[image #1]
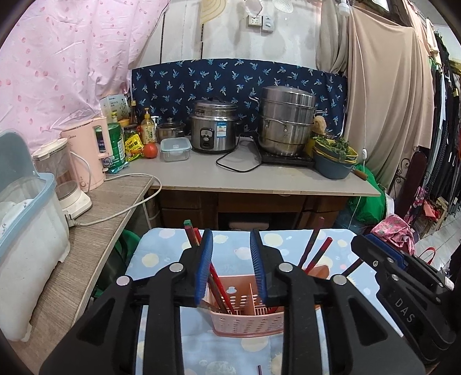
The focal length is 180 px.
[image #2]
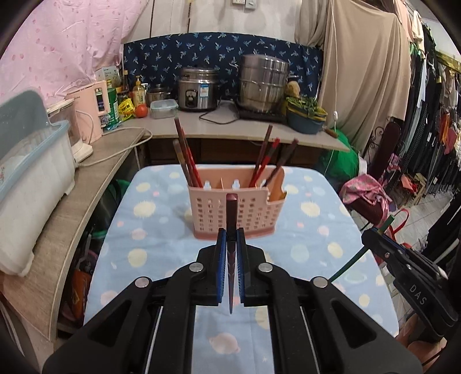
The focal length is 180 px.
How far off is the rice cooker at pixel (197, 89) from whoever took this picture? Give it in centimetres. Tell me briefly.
Looks like 85.0 cm.
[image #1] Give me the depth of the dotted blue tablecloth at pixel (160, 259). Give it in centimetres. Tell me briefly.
Roughly 40.6 cm.
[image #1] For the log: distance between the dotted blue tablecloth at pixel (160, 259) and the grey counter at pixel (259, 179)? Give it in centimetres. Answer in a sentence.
It's about 48.2 cm.
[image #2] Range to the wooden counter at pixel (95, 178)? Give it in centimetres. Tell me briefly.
39.7 cm.
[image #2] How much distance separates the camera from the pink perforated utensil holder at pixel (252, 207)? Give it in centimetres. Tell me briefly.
Looks like 32.6 cm.
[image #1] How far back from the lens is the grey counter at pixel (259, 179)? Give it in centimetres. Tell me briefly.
Around 71.9 cm.
